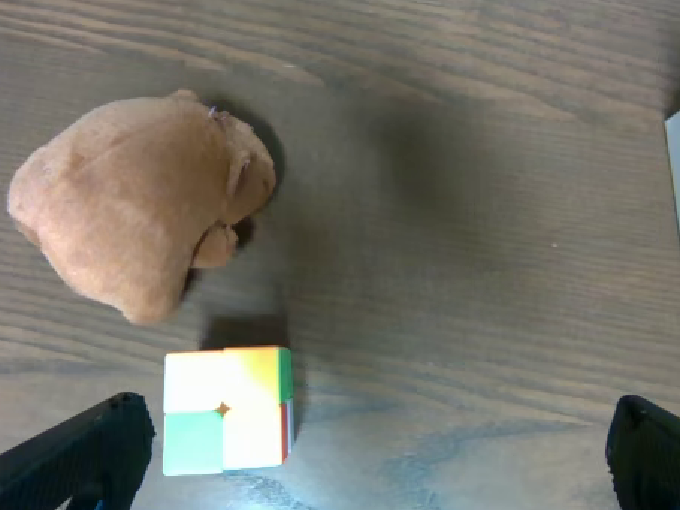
For someone behind the camera facing the same way, is the brown plush toy on their left-hand side?

yes

Turn the image a quarter turn anticlockwise: which of the brown plush toy or the small coloured puzzle cube at pixel <227, 385> is then nearer the right-hand edge?

the small coloured puzzle cube

